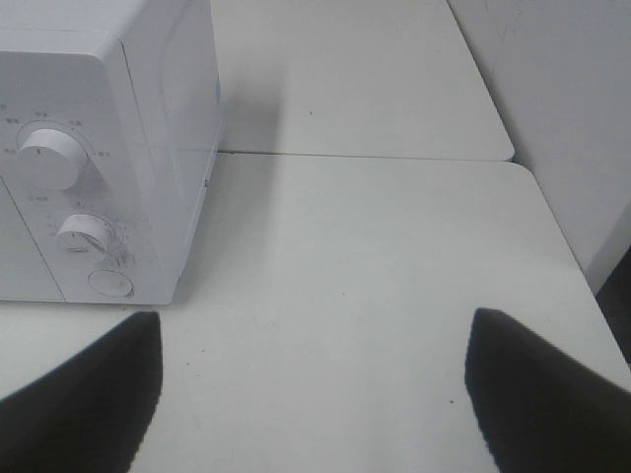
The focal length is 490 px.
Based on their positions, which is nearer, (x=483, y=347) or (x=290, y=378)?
(x=483, y=347)

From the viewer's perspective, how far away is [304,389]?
40.4 cm

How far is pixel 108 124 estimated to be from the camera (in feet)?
1.011

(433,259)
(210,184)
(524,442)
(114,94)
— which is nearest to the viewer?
(524,442)

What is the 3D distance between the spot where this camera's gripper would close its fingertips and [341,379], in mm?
310

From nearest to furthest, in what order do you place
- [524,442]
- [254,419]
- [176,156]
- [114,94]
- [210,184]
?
[524,442] < [114,94] < [254,419] < [176,156] < [210,184]

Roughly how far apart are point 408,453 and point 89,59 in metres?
0.343

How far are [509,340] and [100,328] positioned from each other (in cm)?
41.5

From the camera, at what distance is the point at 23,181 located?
1.117 feet

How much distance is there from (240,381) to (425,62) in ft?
2.036

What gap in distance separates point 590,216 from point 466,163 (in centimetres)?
17.2

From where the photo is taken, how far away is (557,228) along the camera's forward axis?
1.817 ft

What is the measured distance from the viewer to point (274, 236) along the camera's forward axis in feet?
1.731

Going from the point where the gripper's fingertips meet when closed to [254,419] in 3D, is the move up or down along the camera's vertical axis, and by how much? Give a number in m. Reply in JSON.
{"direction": "down", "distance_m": 0.126}

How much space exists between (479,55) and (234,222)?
0.535 metres

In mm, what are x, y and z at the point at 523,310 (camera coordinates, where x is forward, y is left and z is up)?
(471, -197, -89)

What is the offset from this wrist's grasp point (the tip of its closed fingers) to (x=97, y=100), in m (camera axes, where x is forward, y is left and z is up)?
(0.176, 0.130, 0.101)

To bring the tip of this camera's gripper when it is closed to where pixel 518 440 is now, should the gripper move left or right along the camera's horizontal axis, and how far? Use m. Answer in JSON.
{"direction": "right", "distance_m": 0.040}

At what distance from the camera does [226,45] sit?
2.734 feet

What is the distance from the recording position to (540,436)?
0.294 ft

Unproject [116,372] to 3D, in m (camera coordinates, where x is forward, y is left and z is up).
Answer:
(0.093, 0.037, -0.029)

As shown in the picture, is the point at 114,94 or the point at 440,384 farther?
the point at 440,384

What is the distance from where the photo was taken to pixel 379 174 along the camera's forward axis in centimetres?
60.9

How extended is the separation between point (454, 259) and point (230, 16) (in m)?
0.656

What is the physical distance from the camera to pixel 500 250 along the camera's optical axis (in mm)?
525

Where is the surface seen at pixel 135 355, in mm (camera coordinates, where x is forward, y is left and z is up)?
(101, 37, -28)

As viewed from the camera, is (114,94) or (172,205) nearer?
(114,94)
